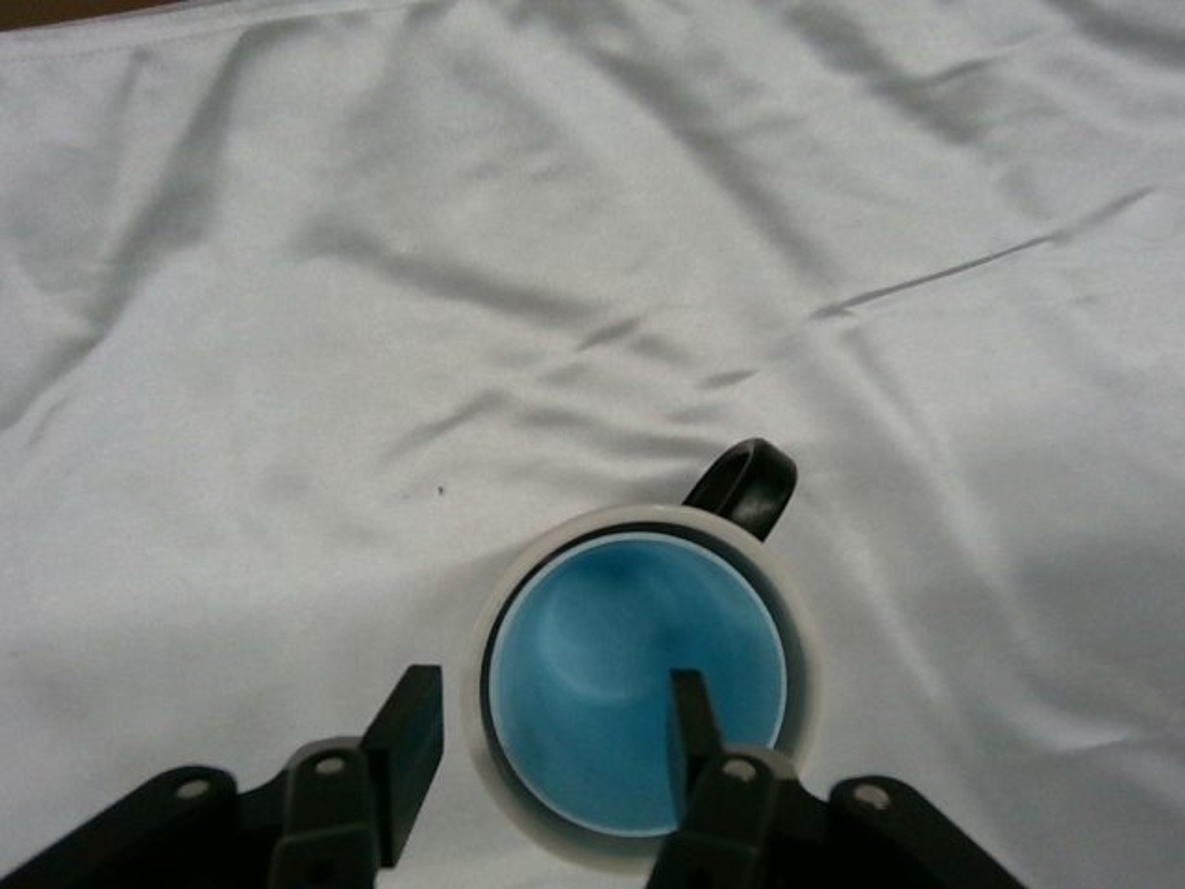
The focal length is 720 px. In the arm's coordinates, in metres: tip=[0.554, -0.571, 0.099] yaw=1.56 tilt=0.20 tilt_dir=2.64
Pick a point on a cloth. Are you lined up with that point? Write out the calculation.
Cloth: at (384, 287)
Spot straight below the gripper: (547, 660)
Error right in the image ≈ -0.058 m
Error up in the image ≈ 0.134 m
Image right, in the arm's axes = (cos(yaw), sin(yaw)) = (cos(1.56), sin(1.56)) = (0.011, 1.000)
Image up, in the arm's axes = (-sin(yaw), cos(yaw)) = (-1.000, 0.011)
Move = error right * image right + error up * image up = -0.058 * (0.011, 1.000) + 0.134 * (-1.000, 0.011) = (-0.135, -0.057) m
Target = tip + move = (0.554, -0.571) + (-0.135, -0.057) = (0.419, -0.628) m
Length of the move = sqrt((-0.135)^2 + (-0.057)^2) = 0.147 m
Lined up (within 0.02 m)? 0.147 >= 0.02, so no
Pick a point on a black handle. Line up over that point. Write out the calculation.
Black handle: at (750, 480)
Spot straight below the gripper: (547, 660)
Error right in the image ≈ 0.061 m
Error up in the image ≈ 0.058 m
Image right, in the arm's axes = (cos(yaw), sin(yaw)) = (cos(1.56), sin(1.56)) = (0.011, 1.000)
Image up, in the arm's axes = (-sin(yaw), cos(yaw)) = (-1.000, 0.011)
Move = error right * image right + error up * image up = 0.061 * (0.011, 1.000) + 0.058 * (-1.000, 0.011) = (-0.057, 0.062) m
Target = tip + move = (0.554, -0.571) + (-0.057, 0.062) = (0.497, -0.509) m
Length of the move = sqrt((-0.057)^2 + 0.062^2) = 0.084 m
Lined up before moving (within 0.02 m)? 0.084 >= 0.02, so no
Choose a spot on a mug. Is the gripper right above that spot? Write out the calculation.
Mug: at (632, 593)
Spot straight below the gripper: (547, 660)
Error right in the image ≈ 0.029 m
Error up in the image ≈ 0.021 m
Image right, in the arm's axes = (cos(yaw), sin(yaw)) = (cos(1.56), sin(1.56)) = (0.011, 1.000)
Image up, in the arm's axes = (-sin(yaw), cos(yaw)) = (-1.000, 0.011)
Move = error right * image right + error up * image up = 0.029 * (0.011, 1.000) + 0.021 * (-1.000, 0.011) = (-0.021, 0.029) m
Target = tip + move = (0.554, -0.571) + (-0.021, 0.029) = (0.533, -0.542) m
Length of the move = sqrt((-0.021)^2 + 0.029^2) = 0.036 m
Lined up (within 0.02 m)? 0.036 >= 0.02, so no
